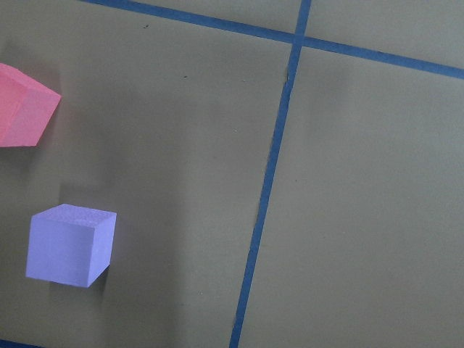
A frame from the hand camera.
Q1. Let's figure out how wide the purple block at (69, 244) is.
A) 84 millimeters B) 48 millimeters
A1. A)

